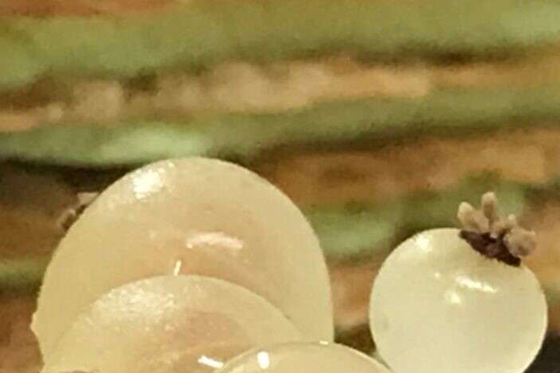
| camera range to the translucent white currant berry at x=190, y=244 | 0.111 m |
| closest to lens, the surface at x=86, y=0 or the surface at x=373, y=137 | The surface at x=86, y=0 |
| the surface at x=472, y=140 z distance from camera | 0.160 m |
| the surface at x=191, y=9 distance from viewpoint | 0.146 m |
